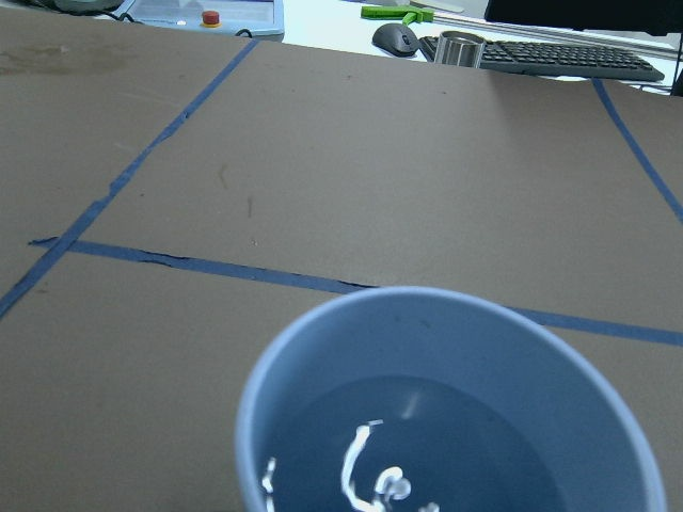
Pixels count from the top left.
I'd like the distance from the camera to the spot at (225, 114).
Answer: 17.1 inches
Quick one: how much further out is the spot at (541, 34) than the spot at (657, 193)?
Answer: 27.2 inches
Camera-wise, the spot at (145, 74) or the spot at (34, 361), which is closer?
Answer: The spot at (34, 361)
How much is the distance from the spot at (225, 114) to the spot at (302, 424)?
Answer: 12.4 inches
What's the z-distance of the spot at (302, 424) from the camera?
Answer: 7.8 inches
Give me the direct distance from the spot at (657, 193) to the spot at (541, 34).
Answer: 32.9 inches
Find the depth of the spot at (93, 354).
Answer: 8.9 inches
